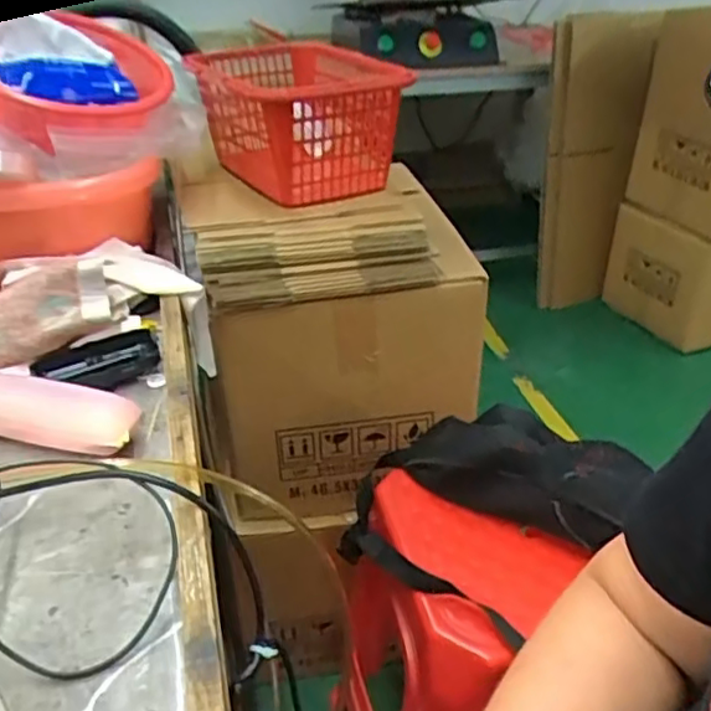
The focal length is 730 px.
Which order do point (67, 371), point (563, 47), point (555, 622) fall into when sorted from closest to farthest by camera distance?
point (555, 622), point (67, 371), point (563, 47)

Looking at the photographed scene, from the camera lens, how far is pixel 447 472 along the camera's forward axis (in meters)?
0.75

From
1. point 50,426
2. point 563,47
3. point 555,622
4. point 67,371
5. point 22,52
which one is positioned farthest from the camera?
point 563,47

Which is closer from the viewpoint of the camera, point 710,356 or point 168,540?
point 168,540

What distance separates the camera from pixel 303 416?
2.829 ft

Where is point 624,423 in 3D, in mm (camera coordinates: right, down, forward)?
(632, 161, 1697)

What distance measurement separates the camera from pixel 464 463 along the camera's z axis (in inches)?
28.91

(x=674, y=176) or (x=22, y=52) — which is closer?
(x=22, y=52)

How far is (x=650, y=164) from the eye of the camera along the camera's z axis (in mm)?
1829

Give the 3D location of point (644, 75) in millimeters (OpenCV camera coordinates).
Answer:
(775, -751, 1968)

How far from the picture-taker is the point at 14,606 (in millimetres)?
453

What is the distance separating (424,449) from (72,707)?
0.44 metres

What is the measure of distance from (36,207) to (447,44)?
1.36m

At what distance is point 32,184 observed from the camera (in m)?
0.69

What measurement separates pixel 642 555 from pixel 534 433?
39.5 cm

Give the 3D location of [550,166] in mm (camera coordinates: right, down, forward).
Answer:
(522, -504, 1957)

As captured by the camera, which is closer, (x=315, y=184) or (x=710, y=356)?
(x=315, y=184)

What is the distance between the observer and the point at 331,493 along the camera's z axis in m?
0.94

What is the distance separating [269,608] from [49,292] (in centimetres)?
55.4

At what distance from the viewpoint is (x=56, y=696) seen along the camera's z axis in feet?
1.32

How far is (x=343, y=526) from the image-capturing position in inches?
37.48

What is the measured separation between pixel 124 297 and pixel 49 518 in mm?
280

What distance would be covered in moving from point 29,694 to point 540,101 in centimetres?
247.7
